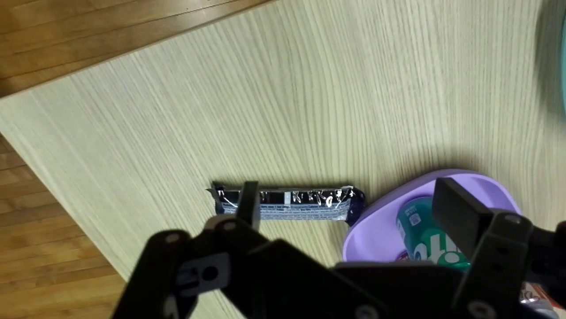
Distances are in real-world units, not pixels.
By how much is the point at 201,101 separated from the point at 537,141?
1.088ft

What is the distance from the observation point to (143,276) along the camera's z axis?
8.8cm

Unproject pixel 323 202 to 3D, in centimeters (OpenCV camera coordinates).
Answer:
(3.8, 4.8, 33.1)

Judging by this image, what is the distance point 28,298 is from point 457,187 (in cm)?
198.0

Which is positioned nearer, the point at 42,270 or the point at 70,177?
the point at 70,177

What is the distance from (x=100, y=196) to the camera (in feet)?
1.139

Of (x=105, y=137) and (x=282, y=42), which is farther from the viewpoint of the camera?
(x=105, y=137)

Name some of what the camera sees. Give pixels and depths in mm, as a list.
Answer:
- purple plate (364, 241): 383 mm
- green Sprite can (415, 225): 317 mm
- dark-blue wrapped bar (304, 208): 333 mm

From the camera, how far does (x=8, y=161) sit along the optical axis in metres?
1.158

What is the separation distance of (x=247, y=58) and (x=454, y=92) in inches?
7.51

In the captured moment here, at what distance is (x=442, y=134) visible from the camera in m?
0.317

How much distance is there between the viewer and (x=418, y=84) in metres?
0.293

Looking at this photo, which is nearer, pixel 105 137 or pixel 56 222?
pixel 105 137

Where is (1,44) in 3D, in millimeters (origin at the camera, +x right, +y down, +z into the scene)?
(-858, -333, 972)

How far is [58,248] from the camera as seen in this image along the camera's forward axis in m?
1.358

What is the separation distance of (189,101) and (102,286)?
1.535 metres

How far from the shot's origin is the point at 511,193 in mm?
354

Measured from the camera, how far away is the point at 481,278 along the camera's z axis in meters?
0.078
